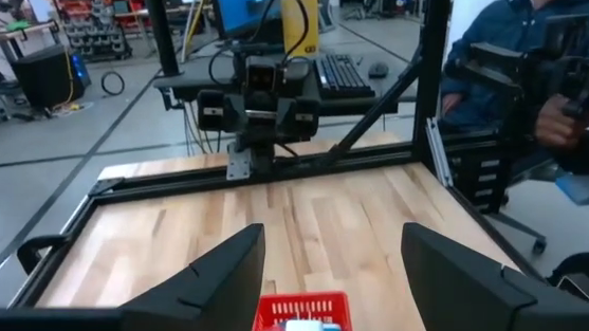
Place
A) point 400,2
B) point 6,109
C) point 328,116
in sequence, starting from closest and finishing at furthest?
point 328,116 → point 6,109 → point 400,2

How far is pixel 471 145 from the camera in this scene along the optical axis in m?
0.782

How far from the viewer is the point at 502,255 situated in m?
0.510

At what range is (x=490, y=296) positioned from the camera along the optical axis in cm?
6.2

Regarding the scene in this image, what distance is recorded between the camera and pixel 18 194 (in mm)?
2427

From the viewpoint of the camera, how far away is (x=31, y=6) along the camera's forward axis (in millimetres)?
4357

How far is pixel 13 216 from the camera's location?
2207mm

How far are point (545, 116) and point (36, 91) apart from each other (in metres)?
4.394

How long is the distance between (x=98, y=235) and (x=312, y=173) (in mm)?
433

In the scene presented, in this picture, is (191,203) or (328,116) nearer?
(191,203)

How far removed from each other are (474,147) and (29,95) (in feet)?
14.313

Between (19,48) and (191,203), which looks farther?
(19,48)

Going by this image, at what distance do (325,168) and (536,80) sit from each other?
1.584 feet

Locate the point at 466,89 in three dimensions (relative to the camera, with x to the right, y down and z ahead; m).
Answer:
(0.720, -0.318, 1.412)

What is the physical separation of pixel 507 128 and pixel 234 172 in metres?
0.642

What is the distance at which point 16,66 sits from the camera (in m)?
3.512

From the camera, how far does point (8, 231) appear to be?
2.080m

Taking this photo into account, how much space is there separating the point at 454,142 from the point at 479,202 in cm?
17.2

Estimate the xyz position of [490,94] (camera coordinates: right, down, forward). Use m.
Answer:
(0.777, -0.281, 1.336)

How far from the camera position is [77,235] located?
2.096ft

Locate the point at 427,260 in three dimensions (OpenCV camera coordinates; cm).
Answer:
(3.4, 2.5, 8.6)

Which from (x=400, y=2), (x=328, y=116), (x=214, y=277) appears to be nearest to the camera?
(x=214, y=277)

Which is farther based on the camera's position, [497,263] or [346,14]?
[346,14]
